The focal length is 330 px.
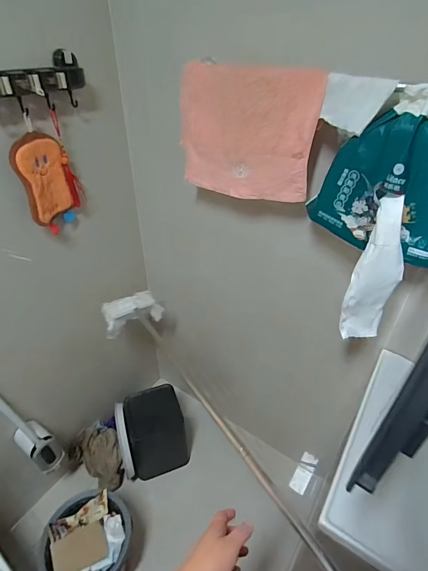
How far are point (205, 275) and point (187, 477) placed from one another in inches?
35.49

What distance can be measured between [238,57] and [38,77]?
0.498 m

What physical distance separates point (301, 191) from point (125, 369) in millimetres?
1126

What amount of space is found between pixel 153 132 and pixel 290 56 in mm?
466

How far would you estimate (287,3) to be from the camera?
2.473ft

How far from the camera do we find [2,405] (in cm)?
101.9

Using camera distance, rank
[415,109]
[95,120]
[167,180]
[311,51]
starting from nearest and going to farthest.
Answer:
[415,109] < [311,51] < [95,120] < [167,180]

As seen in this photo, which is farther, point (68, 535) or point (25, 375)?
point (25, 375)

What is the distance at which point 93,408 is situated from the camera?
1.437m

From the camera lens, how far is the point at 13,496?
1218 millimetres

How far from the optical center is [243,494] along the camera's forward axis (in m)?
1.300

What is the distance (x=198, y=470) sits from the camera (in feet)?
4.745

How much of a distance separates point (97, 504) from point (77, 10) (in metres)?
1.454

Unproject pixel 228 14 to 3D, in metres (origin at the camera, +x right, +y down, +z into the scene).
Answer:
(0.035, -0.676, 0.832)

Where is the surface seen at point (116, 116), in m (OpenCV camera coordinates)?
(-0.304, -0.529, 1.044)

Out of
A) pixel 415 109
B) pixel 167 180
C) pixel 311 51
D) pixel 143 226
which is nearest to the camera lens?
pixel 415 109

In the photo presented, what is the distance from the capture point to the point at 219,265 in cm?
118.2

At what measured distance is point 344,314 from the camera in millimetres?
707

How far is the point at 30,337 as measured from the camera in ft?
3.865

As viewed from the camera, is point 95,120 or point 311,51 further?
point 95,120

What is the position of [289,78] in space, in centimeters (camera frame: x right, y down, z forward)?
(15.0, -40.8, 66.0)

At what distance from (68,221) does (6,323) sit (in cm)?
40.1

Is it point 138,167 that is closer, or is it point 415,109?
point 415,109
